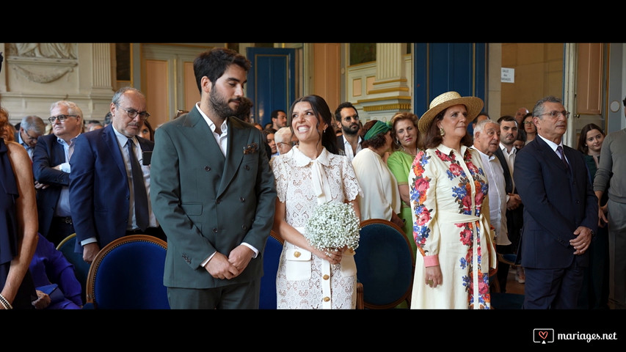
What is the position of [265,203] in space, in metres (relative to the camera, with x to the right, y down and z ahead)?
(-0.20, 0.12, 2.27)

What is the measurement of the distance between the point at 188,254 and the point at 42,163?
2.43m

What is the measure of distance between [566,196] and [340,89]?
353 inches

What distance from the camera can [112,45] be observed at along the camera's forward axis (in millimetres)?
12406

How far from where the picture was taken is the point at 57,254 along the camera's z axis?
2816 millimetres

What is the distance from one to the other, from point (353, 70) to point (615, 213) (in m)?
7.73

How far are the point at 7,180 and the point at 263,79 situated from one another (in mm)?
9715

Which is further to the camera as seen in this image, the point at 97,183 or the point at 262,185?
the point at 97,183

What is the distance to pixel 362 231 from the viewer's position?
2873 millimetres

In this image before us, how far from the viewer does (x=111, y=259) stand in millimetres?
2369

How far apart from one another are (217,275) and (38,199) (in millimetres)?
2439

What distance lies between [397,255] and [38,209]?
256cm

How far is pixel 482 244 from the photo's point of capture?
2.78 m

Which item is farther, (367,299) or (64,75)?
(64,75)

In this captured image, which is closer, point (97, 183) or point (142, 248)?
point (142, 248)

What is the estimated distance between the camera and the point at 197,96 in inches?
550

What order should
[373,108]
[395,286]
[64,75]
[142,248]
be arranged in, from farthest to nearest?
1. [64,75]
2. [373,108]
3. [395,286]
4. [142,248]

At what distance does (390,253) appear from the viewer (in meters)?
2.92

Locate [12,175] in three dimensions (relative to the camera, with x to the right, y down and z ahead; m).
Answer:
(-1.17, 0.00, 2.10)

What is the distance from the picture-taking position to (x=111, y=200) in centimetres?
292

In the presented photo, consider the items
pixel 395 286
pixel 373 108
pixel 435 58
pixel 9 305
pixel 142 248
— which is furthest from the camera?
pixel 373 108

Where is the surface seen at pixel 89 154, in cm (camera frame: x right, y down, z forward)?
(-122, -12, 294)

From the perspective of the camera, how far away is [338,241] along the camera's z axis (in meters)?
2.28
